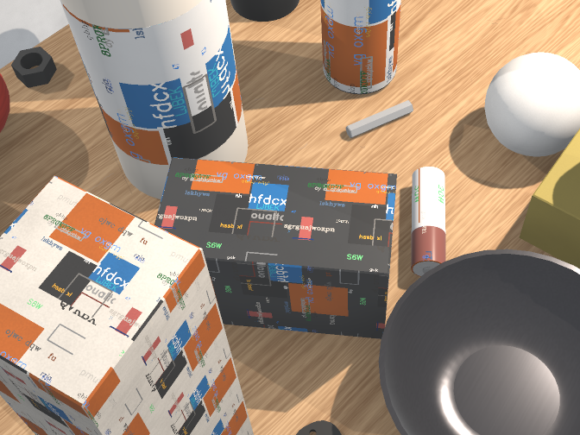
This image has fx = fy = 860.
What's the camera depth reading for the box at (287, 242) (meters)? A rough figure will do.
0.46 m
camera to the point at (18, 252) longer than camera to the point at (564, 165)?
no
I need to know: is the point at (165, 291) nearer the camera than the ball at (537, 104) is?
yes
